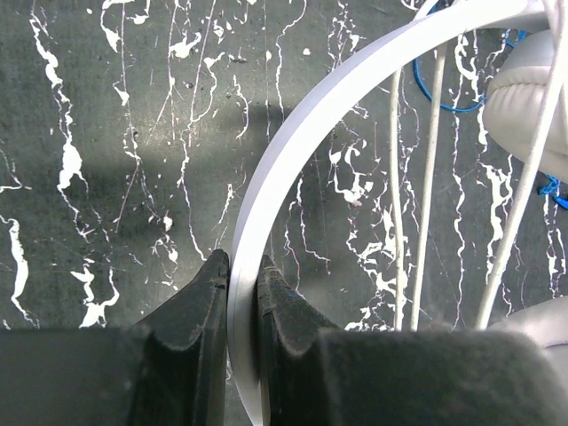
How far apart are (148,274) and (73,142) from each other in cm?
9.5

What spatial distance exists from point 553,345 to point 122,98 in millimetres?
243

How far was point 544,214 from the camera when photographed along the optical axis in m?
0.347

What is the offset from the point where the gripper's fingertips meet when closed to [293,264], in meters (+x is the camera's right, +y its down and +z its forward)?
(0.022, 0.017, 0.129)

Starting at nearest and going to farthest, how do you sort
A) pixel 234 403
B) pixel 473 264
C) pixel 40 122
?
pixel 40 122 → pixel 234 403 → pixel 473 264

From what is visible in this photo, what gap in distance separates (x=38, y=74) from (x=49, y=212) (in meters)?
0.081

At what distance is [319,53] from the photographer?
26.4cm

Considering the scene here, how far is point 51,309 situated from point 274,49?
0.220m

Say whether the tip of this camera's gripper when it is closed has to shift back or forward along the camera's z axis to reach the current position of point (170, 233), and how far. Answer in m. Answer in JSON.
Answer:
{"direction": "forward", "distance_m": 0.098}

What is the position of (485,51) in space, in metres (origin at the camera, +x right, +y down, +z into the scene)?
(0.153, -0.124, 0.306)

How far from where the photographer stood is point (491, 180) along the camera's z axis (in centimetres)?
32.4

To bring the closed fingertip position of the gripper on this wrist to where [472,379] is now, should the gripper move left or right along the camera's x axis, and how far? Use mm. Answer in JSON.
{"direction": "right", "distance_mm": 32}

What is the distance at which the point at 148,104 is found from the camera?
0.232 metres

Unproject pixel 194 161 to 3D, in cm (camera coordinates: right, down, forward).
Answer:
(-5.8, -3.4, 24.6)

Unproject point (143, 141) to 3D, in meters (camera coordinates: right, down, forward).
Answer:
(-0.088, -0.045, 0.234)

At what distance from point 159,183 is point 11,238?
94 millimetres

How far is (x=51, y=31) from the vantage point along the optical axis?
21.0 cm

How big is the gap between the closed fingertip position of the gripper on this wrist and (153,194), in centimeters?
11.8

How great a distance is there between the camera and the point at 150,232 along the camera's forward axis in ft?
0.794

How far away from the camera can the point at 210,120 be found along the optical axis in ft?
0.806

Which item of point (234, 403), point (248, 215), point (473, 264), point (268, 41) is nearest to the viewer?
point (248, 215)

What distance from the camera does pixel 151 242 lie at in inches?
9.56

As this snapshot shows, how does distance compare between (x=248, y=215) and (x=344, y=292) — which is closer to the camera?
(x=248, y=215)

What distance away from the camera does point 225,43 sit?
243 mm

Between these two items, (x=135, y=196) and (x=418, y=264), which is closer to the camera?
(x=135, y=196)

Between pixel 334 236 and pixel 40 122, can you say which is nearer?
pixel 40 122
